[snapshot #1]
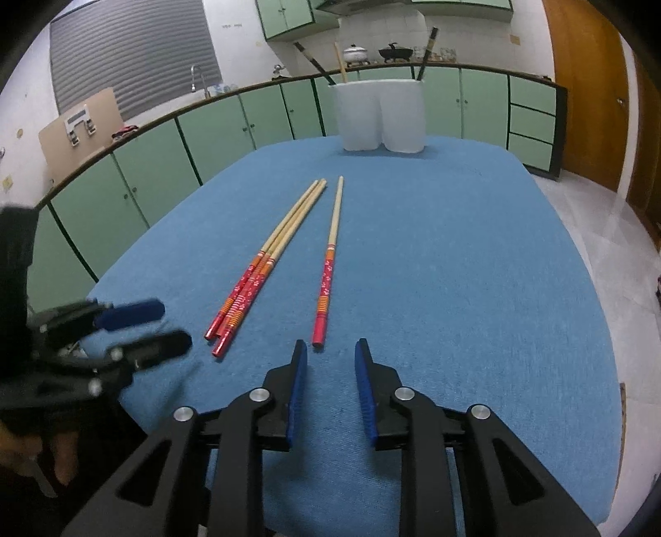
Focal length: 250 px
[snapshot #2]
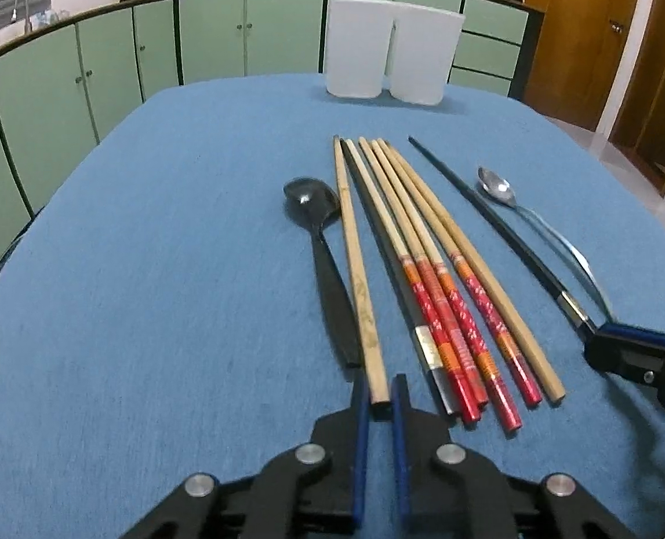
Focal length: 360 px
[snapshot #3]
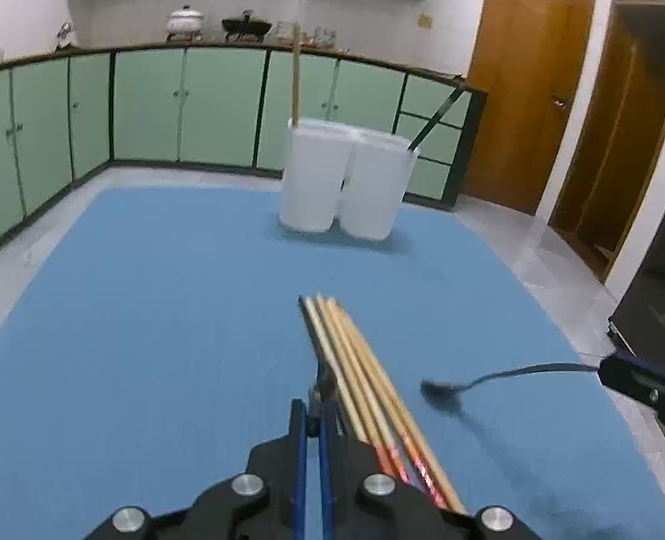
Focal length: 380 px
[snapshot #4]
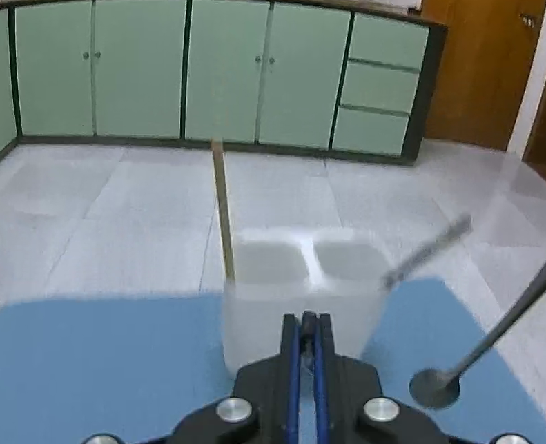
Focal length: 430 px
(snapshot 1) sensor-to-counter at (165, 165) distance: 112.0 cm
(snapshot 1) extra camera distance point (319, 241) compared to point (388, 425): 14.4 cm
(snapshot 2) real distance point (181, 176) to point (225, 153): 4.4 cm
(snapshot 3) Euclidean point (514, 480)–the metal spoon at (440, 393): 8.9 cm
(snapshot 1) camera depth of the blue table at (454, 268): 16.3 cm
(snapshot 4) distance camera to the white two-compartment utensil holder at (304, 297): 33.3 cm
